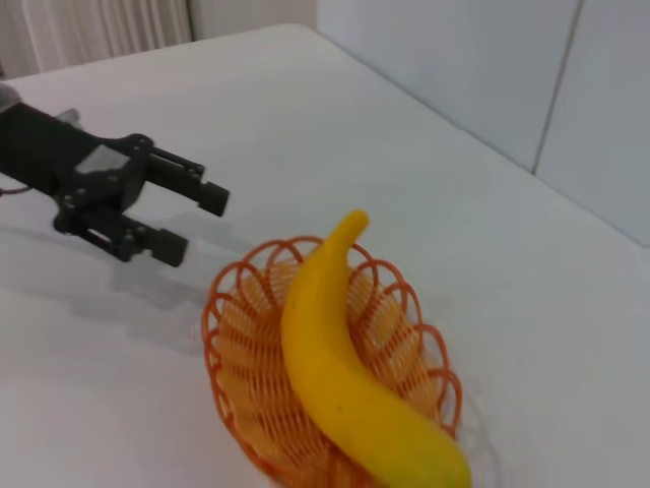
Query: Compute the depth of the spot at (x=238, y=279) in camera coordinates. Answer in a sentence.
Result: From the look of it, the spot at (x=238, y=279) is 37 centimetres from the camera.
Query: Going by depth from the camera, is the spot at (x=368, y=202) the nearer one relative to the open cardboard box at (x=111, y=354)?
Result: I can't see the open cardboard box here.
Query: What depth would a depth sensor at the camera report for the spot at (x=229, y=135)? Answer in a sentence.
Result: The spot at (x=229, y=135) lies at roughly 58 centimetres from the camera.
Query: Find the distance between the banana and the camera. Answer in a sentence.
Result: The camera sees the banana at a depth of 29 centimetres.
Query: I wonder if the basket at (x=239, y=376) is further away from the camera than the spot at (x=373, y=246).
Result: no
